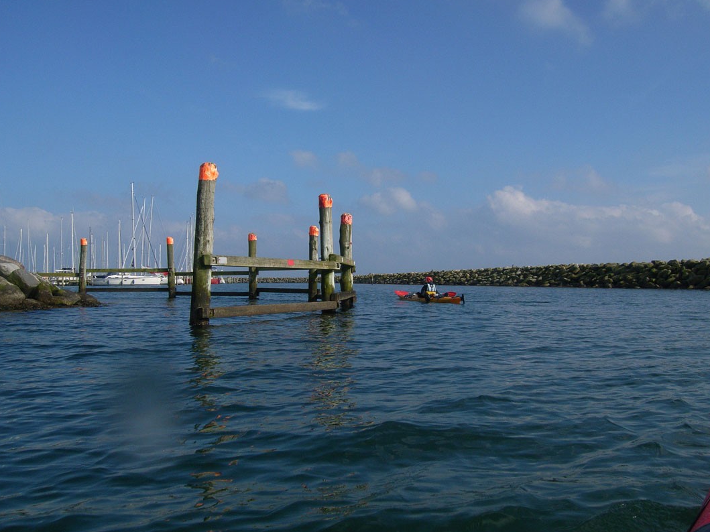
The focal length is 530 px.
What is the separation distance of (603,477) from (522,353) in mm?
6107

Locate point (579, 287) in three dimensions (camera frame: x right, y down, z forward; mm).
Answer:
(19286, 1902, 45108)

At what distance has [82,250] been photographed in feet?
85.2

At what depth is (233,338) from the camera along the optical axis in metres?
11.5

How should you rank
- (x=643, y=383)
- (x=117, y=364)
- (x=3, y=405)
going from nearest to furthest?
(x=3, y=405) → (x=643, y=383) → (x=117, y=364)

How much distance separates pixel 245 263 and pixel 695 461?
10.00 metres

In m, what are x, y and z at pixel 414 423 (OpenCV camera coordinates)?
(0.60, 1.59, 5.34)

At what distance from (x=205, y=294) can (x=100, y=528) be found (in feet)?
30.0

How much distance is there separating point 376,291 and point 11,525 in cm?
4266

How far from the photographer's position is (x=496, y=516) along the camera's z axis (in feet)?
11.1

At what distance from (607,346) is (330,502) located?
9.08 metres

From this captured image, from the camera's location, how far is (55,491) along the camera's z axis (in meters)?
3.85

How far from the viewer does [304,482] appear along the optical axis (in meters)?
3.95

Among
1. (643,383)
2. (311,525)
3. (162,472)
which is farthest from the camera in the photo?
(643,383)

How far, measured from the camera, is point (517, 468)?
419 cm

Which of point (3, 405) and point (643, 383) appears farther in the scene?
point (643, 383)

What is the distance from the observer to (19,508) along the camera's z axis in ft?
11.8

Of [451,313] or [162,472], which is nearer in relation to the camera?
[162,472]

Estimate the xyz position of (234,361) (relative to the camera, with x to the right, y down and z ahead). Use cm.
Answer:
(-197, 157, 878)

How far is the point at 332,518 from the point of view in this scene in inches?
133

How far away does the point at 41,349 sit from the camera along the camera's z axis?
33.7ft

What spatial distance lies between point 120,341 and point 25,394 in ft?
15.8

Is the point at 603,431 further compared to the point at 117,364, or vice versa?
the point at 117,364
